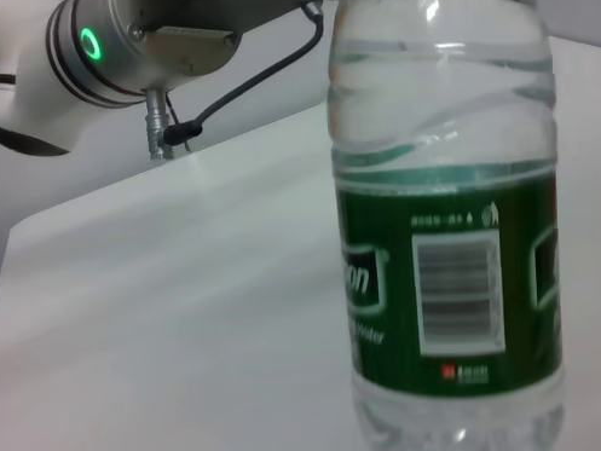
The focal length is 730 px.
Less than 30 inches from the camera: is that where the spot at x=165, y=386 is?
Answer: yes
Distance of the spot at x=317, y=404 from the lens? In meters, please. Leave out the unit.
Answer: 0.380
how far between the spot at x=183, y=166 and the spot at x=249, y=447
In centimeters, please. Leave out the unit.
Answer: 45.2
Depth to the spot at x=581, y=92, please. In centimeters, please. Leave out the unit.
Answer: 63.2
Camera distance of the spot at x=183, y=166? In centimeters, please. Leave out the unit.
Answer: 77.4
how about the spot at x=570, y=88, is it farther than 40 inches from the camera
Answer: no
